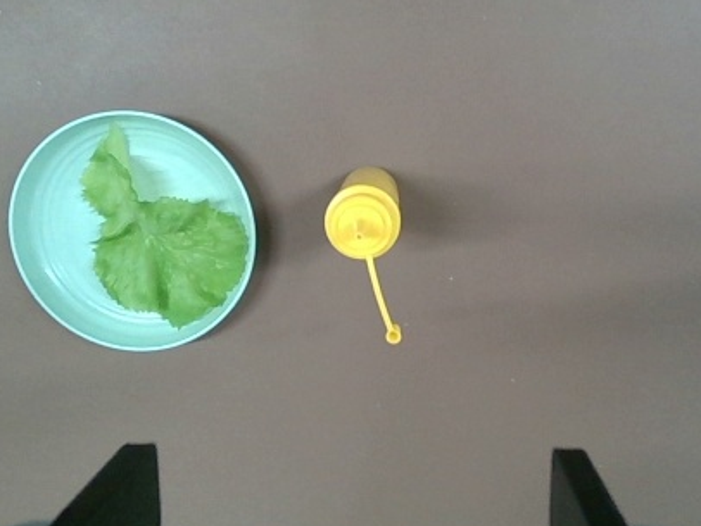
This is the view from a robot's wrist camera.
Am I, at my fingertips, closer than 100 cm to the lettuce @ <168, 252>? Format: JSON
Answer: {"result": true}
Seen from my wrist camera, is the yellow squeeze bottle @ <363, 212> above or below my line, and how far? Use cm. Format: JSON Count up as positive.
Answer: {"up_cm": 3.5}
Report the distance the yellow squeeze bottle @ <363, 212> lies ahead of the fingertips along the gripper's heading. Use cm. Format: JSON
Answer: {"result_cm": 25.1}
